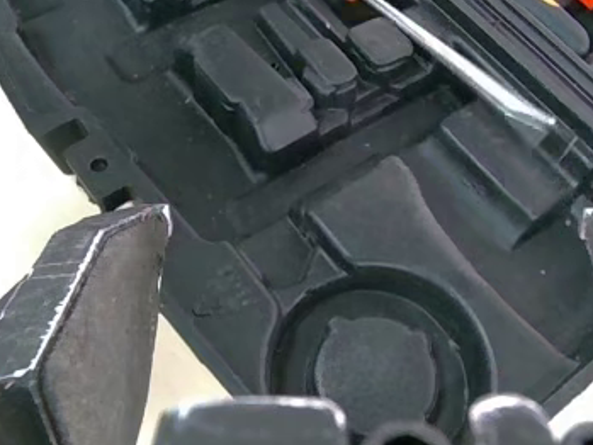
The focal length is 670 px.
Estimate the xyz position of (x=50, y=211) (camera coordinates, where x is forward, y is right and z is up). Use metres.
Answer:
(0.201, -0.072, 0.003)

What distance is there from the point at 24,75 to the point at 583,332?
17.5cm

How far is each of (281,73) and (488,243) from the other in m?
0.08

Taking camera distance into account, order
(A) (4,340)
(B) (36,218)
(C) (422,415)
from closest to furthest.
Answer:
(A) (4,340) → (C) (422,415) → (B) (36,218)

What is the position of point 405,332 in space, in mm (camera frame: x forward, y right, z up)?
(176, 29, -29)

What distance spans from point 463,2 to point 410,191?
0.08 metres

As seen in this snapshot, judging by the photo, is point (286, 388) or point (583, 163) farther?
point (583, 163)

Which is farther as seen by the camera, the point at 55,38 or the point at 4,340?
the point at 55,38

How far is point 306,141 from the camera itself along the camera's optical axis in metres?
0.21

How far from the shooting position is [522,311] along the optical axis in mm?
184

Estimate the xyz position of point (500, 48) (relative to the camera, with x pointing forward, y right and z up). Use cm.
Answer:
(21.5, 6.7, 5.7)

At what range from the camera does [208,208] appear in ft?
0.64

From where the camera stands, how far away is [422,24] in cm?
22.5

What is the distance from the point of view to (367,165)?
0.655 feet

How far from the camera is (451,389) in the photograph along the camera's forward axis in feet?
0.55

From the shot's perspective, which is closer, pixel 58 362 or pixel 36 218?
pixel 58 362

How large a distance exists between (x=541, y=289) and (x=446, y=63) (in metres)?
0.08

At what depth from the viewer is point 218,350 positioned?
6.46 inches

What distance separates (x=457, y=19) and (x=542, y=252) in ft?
0.28

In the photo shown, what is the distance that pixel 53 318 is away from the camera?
0.06 m

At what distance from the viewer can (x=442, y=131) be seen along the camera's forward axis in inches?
8.21

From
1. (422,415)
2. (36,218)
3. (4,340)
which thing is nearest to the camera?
(4,340)
